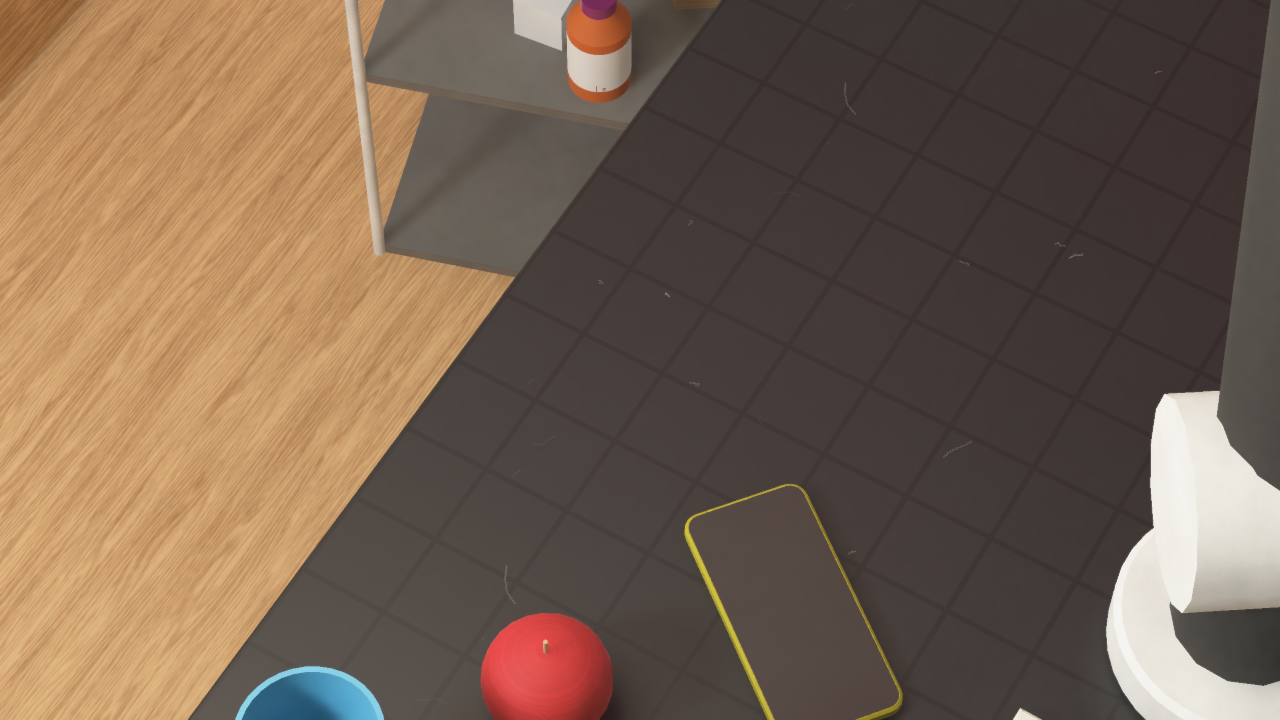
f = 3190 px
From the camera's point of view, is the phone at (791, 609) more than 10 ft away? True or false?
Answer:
false
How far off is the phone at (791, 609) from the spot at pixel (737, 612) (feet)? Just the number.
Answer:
0.1
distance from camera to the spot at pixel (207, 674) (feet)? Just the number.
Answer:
8.9
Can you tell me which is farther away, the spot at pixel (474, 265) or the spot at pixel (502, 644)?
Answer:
spot at pixel (474, 265)
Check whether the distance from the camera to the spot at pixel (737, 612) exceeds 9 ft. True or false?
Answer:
false
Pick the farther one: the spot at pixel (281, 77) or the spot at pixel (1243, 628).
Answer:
spot at pixel (281, 77)
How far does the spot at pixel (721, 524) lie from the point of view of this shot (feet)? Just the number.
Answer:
5.7
